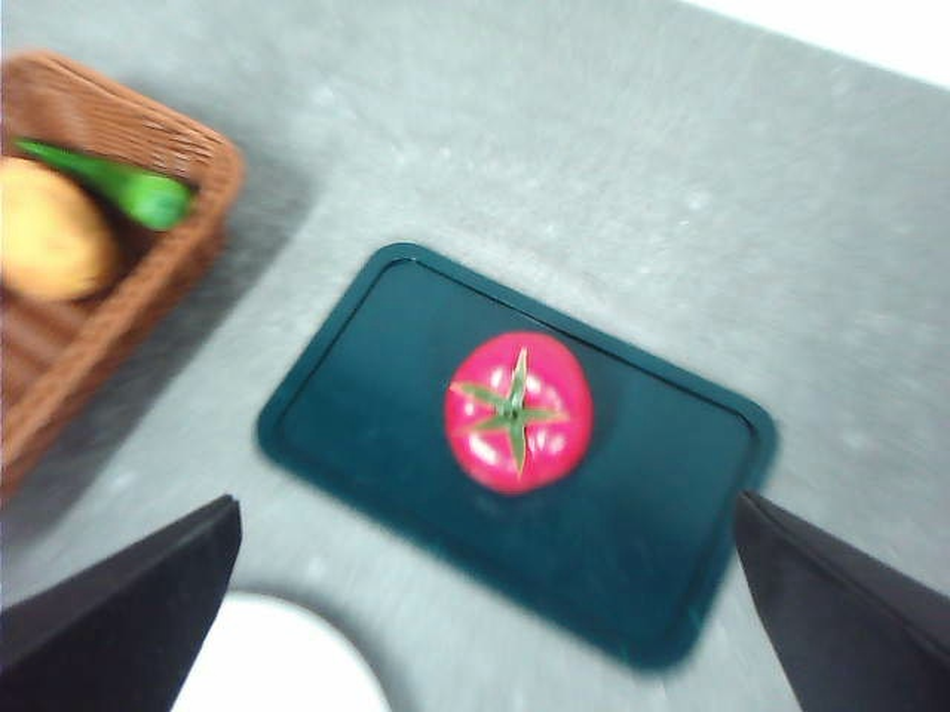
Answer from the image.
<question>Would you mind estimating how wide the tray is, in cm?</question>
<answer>15.4</answer>
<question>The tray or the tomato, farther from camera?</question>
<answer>tray</answer>
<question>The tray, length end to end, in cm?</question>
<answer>26.3</answer>
